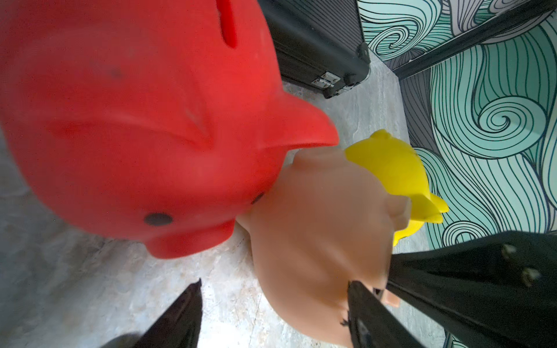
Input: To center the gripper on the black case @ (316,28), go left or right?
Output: right
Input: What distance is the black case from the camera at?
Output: about 177 millimetres
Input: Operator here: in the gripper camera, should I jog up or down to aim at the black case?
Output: up
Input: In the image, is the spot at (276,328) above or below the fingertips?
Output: below
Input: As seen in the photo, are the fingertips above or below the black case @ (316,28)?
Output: below
